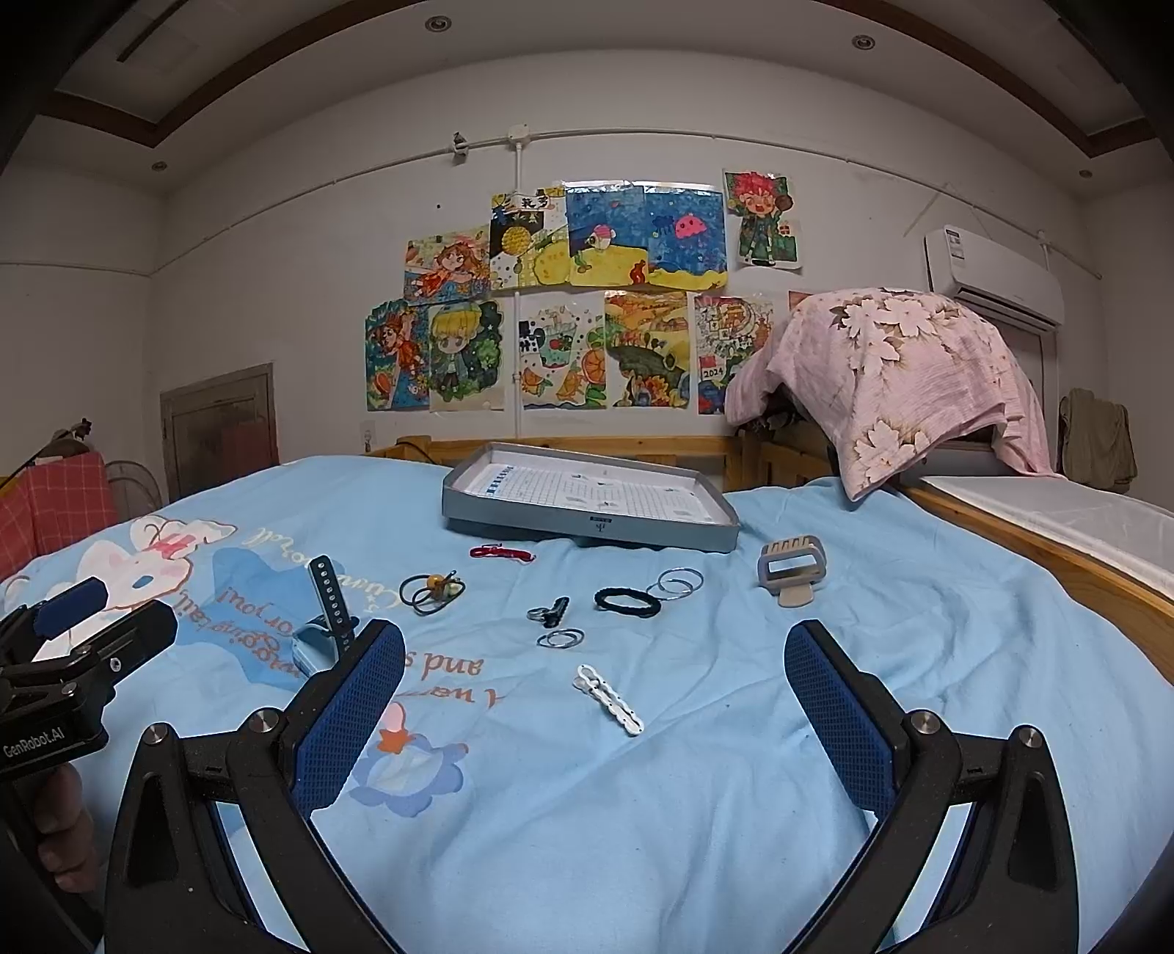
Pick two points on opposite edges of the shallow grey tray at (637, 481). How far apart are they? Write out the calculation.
Physical span ≈ 37.6 cm
Edges: (447, 477), (737, 516)
Span in pixels = √((737 - 447)² + (516 - 477)²) = 293 px
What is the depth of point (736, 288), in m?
1.247
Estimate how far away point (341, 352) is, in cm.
136.2
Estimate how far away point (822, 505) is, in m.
0.539
